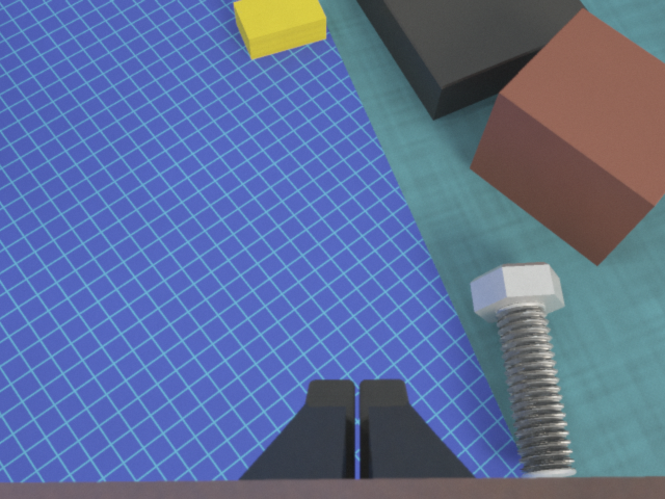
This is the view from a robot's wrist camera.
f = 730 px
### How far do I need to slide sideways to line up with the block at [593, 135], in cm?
Right by 8.7 cm.

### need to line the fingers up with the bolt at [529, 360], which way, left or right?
Right.

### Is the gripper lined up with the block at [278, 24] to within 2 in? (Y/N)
N.

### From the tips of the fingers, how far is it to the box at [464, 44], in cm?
Around 20.5 cm.

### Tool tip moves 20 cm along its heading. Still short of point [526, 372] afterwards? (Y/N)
N.

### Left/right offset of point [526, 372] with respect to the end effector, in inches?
Right by 2.4 in.

